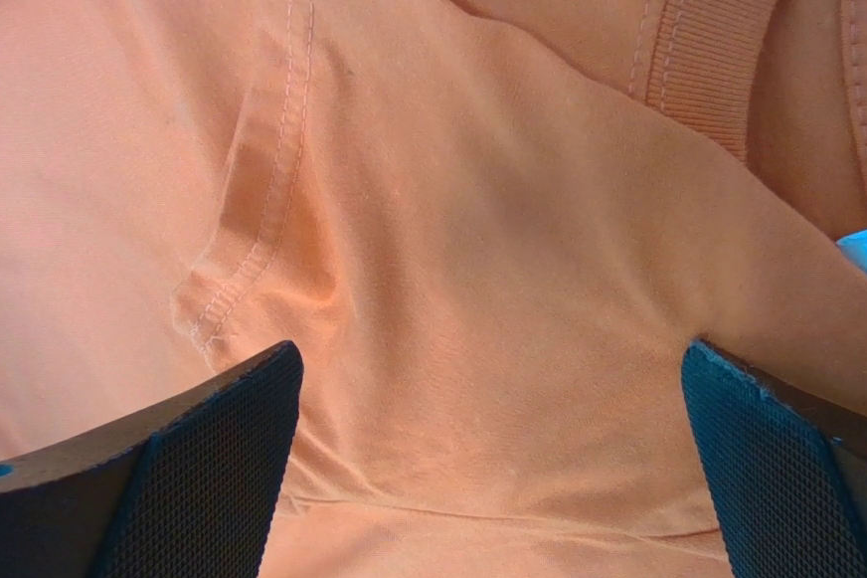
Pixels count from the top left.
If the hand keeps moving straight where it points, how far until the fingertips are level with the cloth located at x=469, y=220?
1.1 in
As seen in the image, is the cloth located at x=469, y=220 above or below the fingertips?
above
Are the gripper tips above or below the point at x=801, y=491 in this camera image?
above
